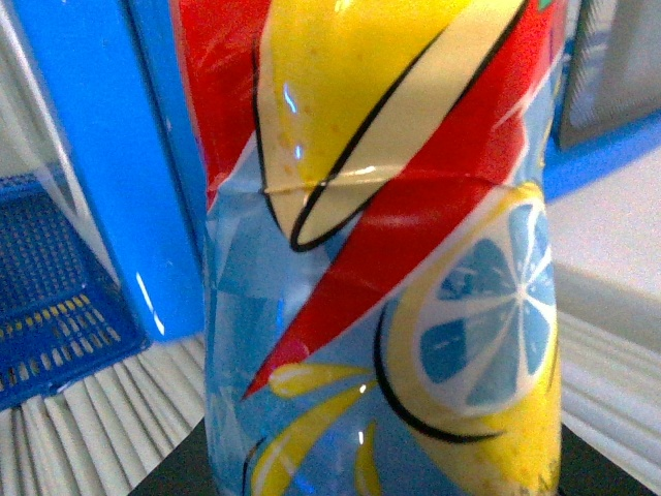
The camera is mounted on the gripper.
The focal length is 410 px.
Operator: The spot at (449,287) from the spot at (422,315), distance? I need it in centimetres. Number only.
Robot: 0.6
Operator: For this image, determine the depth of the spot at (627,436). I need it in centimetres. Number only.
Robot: 40.0
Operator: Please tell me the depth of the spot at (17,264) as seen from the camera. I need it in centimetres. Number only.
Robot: 61.3
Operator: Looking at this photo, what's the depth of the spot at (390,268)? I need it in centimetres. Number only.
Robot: 6.3
